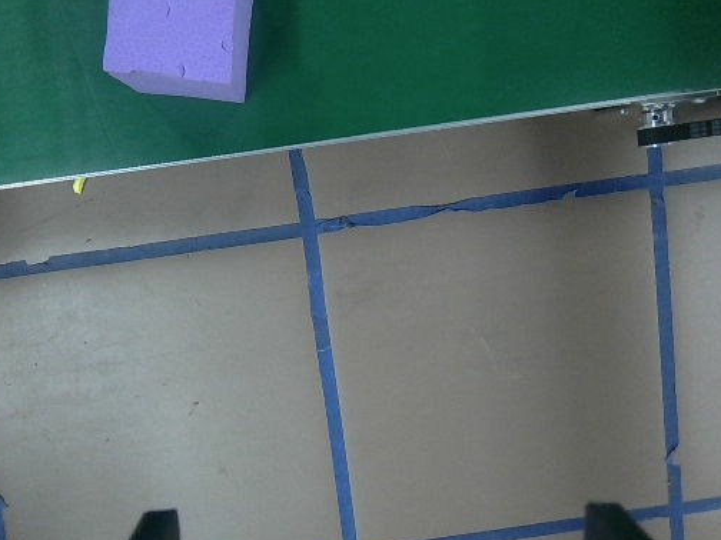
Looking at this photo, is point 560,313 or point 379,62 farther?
point 560,313

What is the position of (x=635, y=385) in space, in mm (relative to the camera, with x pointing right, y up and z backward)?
(196, -82, -479)

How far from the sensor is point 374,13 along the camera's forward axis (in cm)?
36.0

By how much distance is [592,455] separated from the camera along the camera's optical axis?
483 millimetres

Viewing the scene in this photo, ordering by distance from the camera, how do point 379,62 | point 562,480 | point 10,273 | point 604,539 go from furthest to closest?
point 562,480 > point 10,273 > point 379,62 > point 604,539

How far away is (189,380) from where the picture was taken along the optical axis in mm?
454

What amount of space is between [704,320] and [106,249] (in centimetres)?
41.8

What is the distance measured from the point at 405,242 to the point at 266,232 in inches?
3.72

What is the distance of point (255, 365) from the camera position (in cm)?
45.6

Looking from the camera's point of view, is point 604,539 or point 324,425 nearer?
point 604,539

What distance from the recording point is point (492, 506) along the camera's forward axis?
0.482 metres

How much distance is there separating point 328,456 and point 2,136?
0.958ft

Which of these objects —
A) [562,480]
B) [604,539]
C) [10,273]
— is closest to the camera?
[604,539]

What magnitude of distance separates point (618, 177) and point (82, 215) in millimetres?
363

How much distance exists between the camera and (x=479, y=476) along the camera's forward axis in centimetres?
47.8

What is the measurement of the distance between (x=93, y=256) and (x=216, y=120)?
5.85 inches

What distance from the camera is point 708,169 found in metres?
0.464

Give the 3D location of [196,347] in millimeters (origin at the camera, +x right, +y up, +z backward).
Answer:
(-113, -54, -452)

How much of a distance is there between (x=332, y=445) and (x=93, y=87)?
28.0 centimetres

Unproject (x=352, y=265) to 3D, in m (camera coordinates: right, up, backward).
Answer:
(-0.006, 0.003, -0.453)

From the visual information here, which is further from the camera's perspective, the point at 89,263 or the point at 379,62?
the point at 89,263

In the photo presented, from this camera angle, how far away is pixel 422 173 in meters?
0.449

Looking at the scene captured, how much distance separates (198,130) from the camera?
14.08 inches
